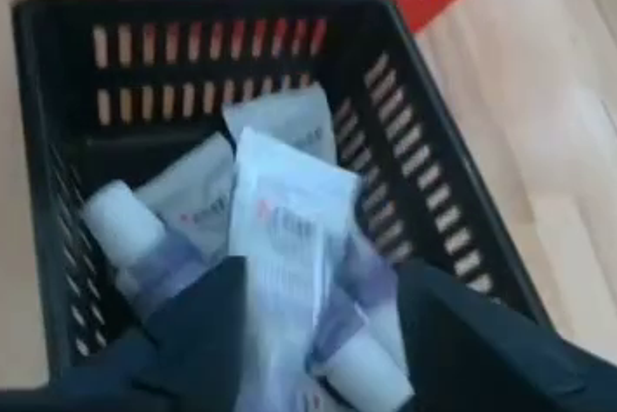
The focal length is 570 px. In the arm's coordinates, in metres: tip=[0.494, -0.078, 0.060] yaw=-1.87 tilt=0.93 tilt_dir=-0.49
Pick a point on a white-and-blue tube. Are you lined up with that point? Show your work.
White-and-blue tube: at (289, 284)
Spot straight below the gripper: (281, 339)
Error right in the picture ≈ 0.001 m
Error up in the picture ≈ 0.014 m
Picture right, in the arm's axes = (cos(yaw), sin(yaw)) = (cos(-1.87), sin(-1.87)) = (-0.295, -0.956)
Picture up, in the arm's axes = (-sin(yaw), cos(yaw)) = (0.956, -0.295)
Move = error right * picture right + error up * picture up = 0.001 * (-0.295, -0.956) + 0.014 * (0.956, -0.295) = (0.013, -0.005) m
Target = tip + move = (0.494, -0.078) + (0.013, -0.005) = (0.507, -0.083) m
Length of the move = sqrt(0.013^2 + (-0.005)^2) = 0.014 m
Lined up (within 0.02 m)? 0.014 < 0.02, so yes
